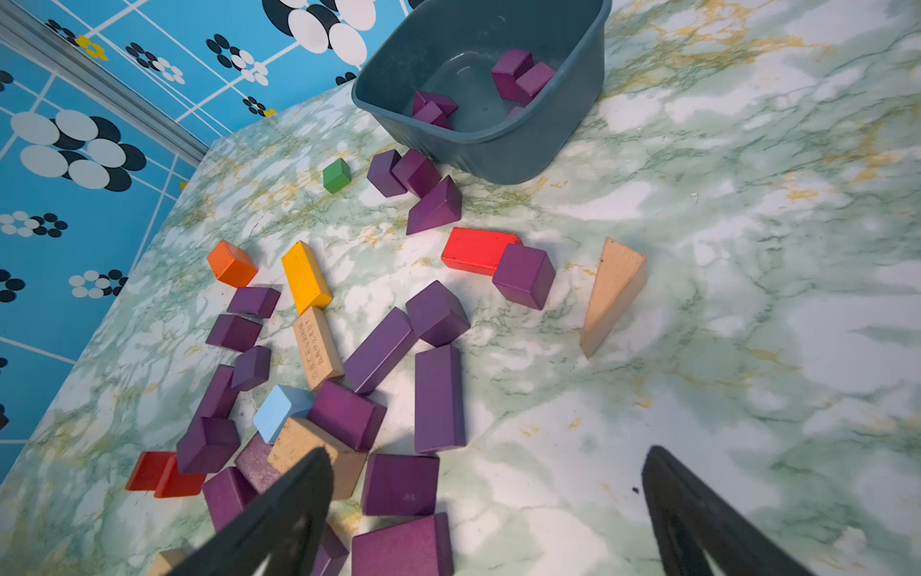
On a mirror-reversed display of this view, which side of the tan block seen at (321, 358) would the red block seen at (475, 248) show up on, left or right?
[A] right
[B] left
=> B
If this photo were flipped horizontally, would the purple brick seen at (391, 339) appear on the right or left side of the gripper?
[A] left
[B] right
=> B
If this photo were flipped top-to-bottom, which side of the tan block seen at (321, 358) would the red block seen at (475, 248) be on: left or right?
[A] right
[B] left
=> A
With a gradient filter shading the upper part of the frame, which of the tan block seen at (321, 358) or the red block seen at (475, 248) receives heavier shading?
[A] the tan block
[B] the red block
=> B
